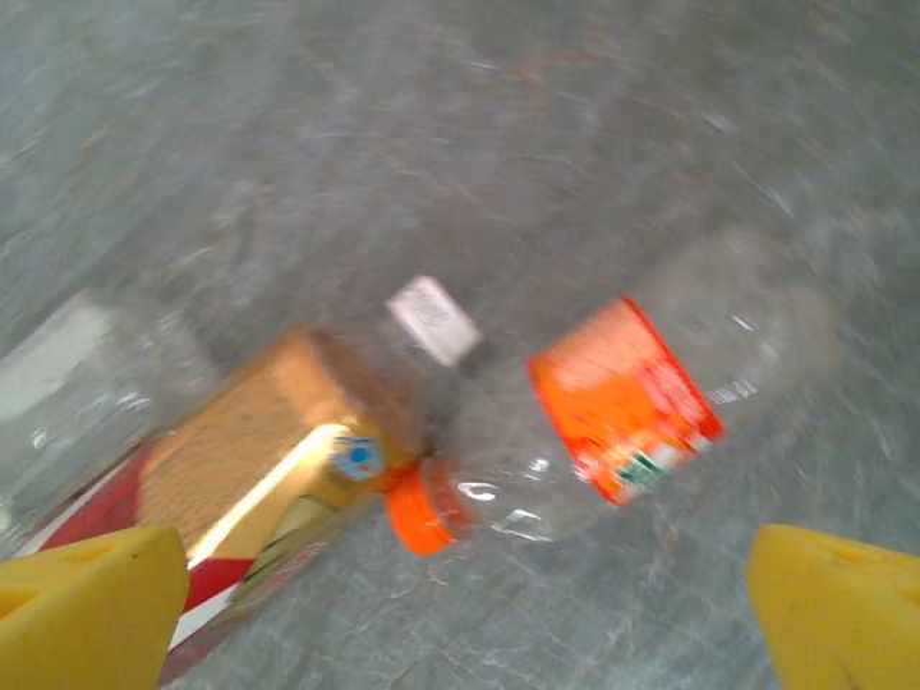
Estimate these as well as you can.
- Should I advise someone starting from the red-labelled bottle near (260, 466) to search to the left in the image for the orange-labelled bottle near (618, 396)?
= no
- To tow the red-labelled bottle near (260, 466) toward the nearer side edge of the picture, do you pull it right?
= no
